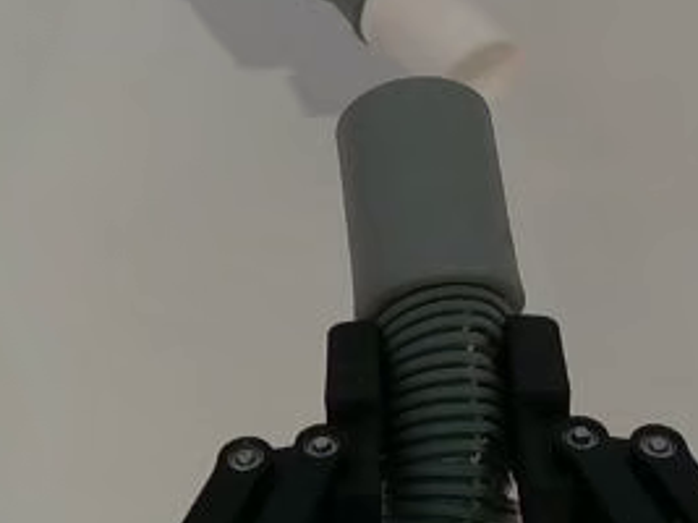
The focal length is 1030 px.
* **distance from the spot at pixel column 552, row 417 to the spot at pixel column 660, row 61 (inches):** 9.7
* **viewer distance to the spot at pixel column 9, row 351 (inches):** 11.2
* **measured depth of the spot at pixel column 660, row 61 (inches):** 14.4
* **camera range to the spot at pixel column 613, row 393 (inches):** 11.3
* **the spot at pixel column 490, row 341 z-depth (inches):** 6.4
